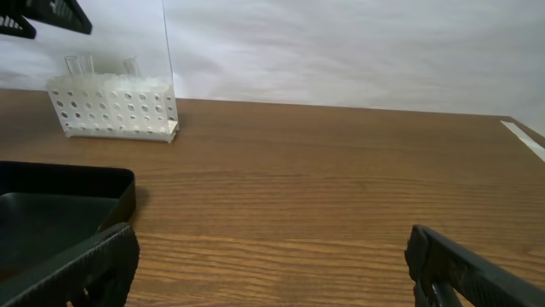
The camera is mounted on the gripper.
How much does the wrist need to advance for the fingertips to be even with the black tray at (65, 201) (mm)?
192 mm

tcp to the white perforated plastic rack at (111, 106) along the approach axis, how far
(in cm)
34.1 cm

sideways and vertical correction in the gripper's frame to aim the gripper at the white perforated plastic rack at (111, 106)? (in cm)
25.7 cm to the left, 6.3 cm down

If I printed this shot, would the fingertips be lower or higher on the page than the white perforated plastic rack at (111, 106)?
lower

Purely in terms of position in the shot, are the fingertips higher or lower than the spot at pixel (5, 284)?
higher

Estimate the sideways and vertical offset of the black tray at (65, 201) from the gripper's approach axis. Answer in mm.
254 mm to the left, 134 mm down

